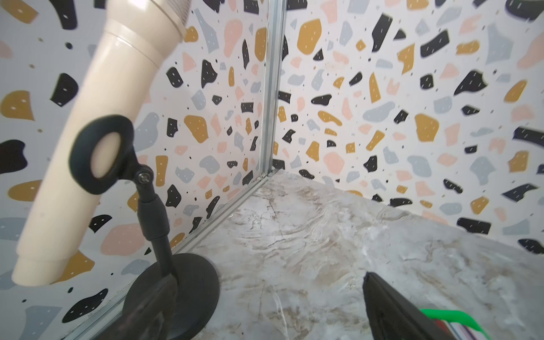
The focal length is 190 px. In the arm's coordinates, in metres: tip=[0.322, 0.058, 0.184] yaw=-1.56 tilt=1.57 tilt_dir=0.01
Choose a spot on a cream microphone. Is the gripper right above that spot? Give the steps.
Cream microphone: at (96, 114)
Where the gripper would land: below the image
Offset right in the image: about -0.122 m
Offset up in the image: about 0.070 m
Image right, in the arm's axes = (cos(yaw), sin(yaw)) = (cos(-1.56), sin(-1.56)) = (0.011, -1.000)
Image up, in the arm's axes = (-sin(yaw), cos(yaw)) = (1.000, 0.011)
Move = offset right * image right + offset up * image up = -0.122 * (0.011, -1.000) + 0.070 * (1.000, 0.011) = (0.069, 0.123) m
Target = tip + move = (0.322, 0.058) + (0.069, 0.123) = (0.391, 0.181) m
Length of the move = sqrt(0.069^2 + 0.123^2) = 0.141 m
Lined up (within 0.02 m)? 0.141 >= 0.02, so no
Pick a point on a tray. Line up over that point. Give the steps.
Tray: at (453, 316)
Where the gripper would land: below the image
Offset right in the image: about 0.240 m
Offset up in the image: about 0.072 m
Image right, in the arm's axes = (cos(yaw), sin(yaw)) = (cos(-1.56), sin(-1.56)) = (0.011, -1.000)
Image up, in the arm's axes = (-sin(yaw), cos(yaw)) = (1.000, 0.011)
Move = offset right * image right + offset up * image up = 0.240 * (0.011, -1.000) + 0.072 * (1.000, 0.011) = (0.075, -0.239) m
Target = tip + move = (0.322, 0.058) + (0.075, -0.239) = (0.397, -0.181) m
Length of the move = sqrt(0.075^2 + (-0.239)^2) = 0.250 m
Lined up already (within 0.02 m)? 0.250 >= 0.02, so no
